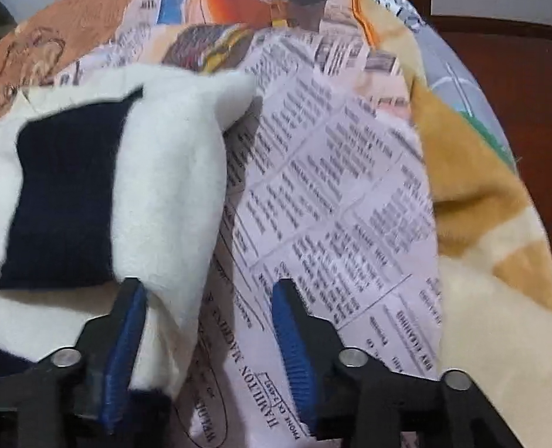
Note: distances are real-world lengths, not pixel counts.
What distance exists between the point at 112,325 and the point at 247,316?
81 millimetres

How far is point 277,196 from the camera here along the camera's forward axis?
0.18m

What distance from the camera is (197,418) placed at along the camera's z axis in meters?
0.15

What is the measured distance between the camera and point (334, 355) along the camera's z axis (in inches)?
3.35

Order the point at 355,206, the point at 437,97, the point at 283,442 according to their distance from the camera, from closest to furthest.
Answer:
the point at 283,442 < the point at 355,206 < the point at 437,97

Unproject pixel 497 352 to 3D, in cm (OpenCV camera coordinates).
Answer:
(9.5, 5.3, 12.4)

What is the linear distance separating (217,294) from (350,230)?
0.224ft

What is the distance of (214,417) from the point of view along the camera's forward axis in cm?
14.6

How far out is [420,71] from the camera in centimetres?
33.5

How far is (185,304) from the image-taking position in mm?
140

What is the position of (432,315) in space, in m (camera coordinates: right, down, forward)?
(0.065, 0.037, 0.136)

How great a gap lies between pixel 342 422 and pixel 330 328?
30 millimetres

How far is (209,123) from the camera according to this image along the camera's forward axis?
176mm

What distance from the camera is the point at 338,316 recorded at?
14.6cm

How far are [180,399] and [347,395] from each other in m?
0.11

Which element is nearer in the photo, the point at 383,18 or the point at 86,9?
the point at 383,18

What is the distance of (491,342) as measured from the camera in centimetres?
12.6

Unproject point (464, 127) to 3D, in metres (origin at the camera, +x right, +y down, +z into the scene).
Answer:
(0.110, -0.052, 0.182)

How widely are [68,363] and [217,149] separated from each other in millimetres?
127

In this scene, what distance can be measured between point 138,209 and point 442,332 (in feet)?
0.45

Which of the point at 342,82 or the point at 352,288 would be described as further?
the point at 342,82

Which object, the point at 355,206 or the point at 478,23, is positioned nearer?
the point at 355,206

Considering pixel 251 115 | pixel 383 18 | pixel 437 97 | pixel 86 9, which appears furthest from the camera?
pixel 86 9
